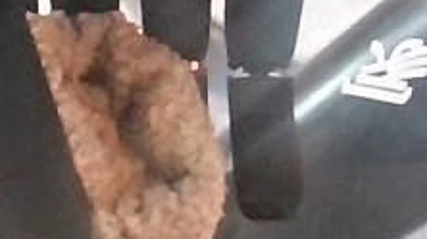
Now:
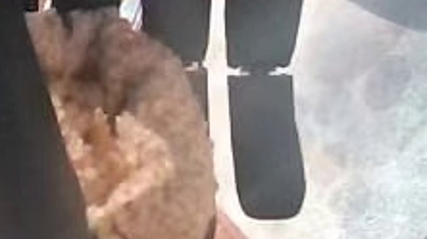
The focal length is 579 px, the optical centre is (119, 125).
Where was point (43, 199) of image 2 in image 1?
on the gripper
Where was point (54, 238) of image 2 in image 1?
on the gripper
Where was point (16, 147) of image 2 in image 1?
on the gripper
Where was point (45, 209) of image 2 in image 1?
on the gripper
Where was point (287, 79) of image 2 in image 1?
on the gripper
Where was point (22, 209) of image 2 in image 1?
on the gripper
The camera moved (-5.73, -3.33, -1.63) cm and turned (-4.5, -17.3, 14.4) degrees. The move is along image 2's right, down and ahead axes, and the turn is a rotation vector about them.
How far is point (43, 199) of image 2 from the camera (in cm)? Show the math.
Same point in image 1: it moves with the camera, so can't triangulate
Depth ≈ 6.9 cm
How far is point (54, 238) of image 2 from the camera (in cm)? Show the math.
Same point in image 1: it moves with the camera, so can't triangulate
Depth ≈ 7.3 cm
